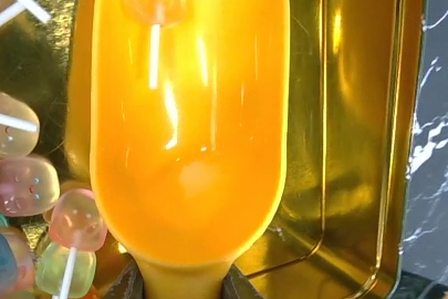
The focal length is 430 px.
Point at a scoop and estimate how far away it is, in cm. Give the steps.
Pixel: (191, 17)
Opposite edges: (99, 206), (274, 211)
Apparent size = √((274 − 99)² + (211 − 206)²) = 175 px
Actual size ≈ 4.7 cm
Distance = focal length × actual size / apparent size = 430 × 4.7 / 175 = 11.5 cm
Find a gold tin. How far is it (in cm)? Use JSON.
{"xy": [324, 263], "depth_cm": 20.4}
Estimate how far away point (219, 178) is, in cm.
11.8
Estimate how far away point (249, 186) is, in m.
0.12
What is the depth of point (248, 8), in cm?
11.4
